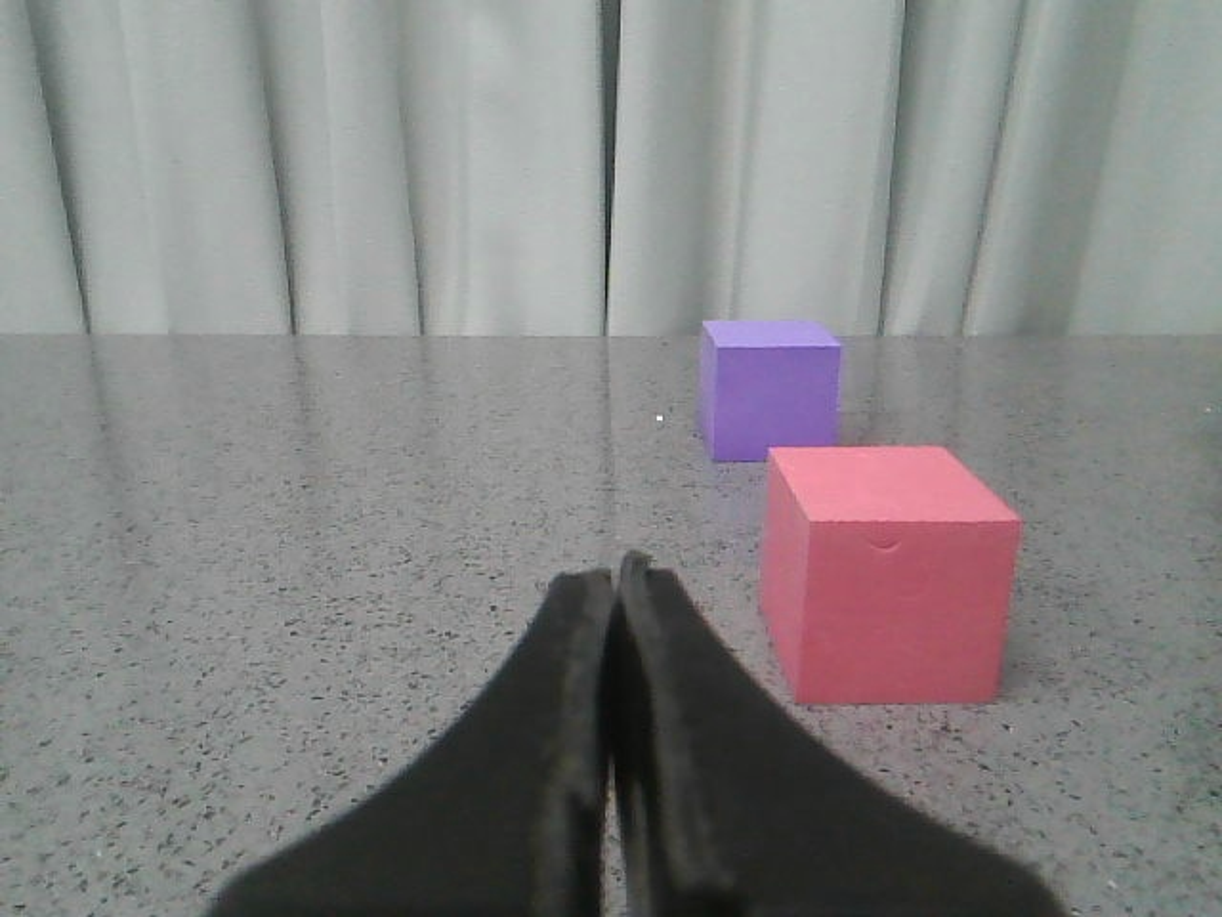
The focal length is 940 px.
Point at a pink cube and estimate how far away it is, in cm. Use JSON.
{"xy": [888, 553], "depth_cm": 27.1}
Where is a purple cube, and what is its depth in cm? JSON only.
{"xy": [770, 373], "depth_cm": 45.9}
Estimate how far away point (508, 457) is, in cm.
47.8
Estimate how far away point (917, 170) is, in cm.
69.4
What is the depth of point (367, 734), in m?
0.271
